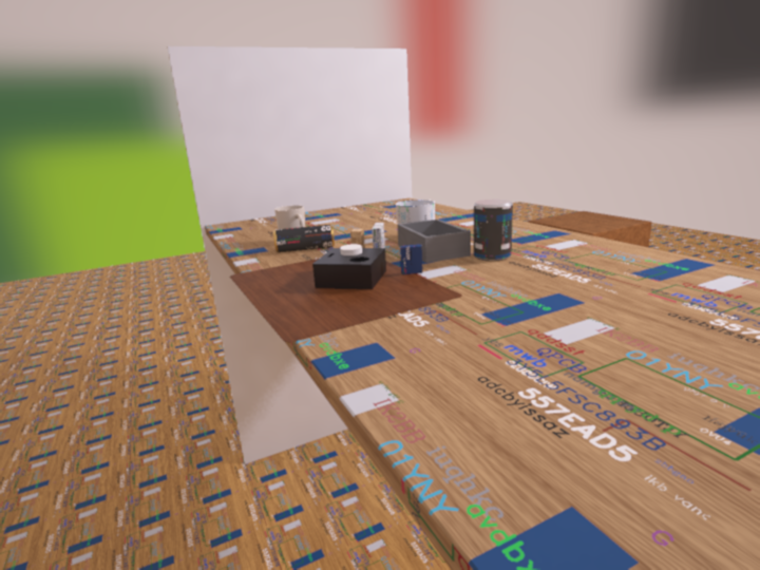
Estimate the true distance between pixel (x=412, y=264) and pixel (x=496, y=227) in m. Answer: 0.178
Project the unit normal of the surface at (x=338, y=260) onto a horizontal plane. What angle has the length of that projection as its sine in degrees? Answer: 3
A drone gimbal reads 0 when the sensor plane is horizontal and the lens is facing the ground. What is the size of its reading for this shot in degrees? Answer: 71
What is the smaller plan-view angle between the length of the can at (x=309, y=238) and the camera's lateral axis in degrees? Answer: 10
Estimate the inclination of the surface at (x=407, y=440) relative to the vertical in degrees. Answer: 90
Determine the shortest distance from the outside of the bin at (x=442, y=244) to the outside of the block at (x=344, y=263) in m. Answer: 0.088
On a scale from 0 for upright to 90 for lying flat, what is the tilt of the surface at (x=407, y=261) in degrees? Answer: 0
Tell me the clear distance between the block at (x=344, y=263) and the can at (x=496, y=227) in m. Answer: 0.183
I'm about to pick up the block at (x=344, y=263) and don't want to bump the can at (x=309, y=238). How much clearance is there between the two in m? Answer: 0.166
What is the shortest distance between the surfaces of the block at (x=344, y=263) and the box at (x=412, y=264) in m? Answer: 0.031
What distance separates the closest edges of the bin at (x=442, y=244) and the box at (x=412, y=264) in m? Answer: 0.057
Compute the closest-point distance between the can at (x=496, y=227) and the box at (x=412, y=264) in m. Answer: 0.128
